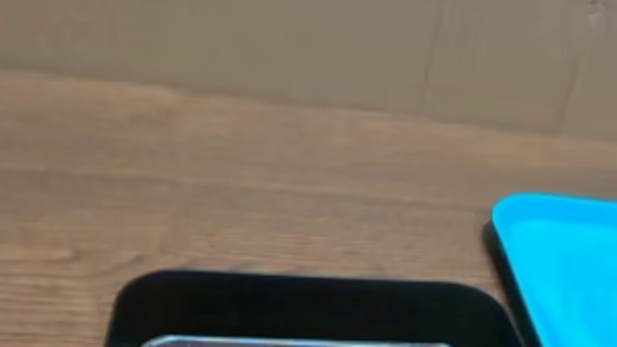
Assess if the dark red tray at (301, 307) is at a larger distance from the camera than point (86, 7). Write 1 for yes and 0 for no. 0
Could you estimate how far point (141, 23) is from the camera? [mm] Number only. 587
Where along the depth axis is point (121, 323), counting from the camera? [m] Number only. 0.303
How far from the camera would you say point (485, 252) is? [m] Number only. 0.443
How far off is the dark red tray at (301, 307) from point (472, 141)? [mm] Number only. 326
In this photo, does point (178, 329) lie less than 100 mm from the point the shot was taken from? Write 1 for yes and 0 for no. 0
